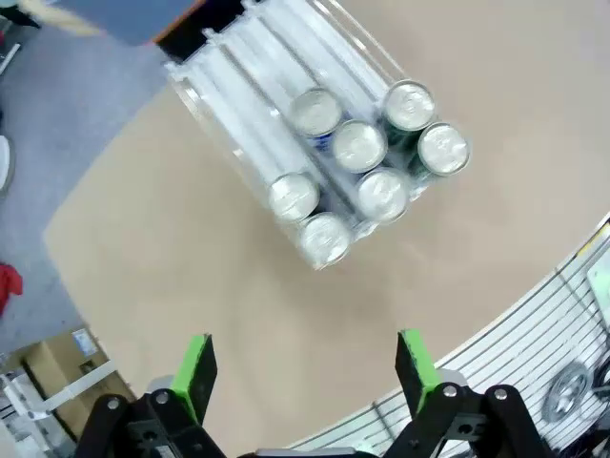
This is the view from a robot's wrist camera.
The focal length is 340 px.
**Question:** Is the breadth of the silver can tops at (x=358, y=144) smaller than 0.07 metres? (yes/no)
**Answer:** Yes

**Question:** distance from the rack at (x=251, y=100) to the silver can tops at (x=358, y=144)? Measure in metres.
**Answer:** 0.225 metres

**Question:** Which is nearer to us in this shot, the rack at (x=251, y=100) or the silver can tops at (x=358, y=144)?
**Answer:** The silver can tops

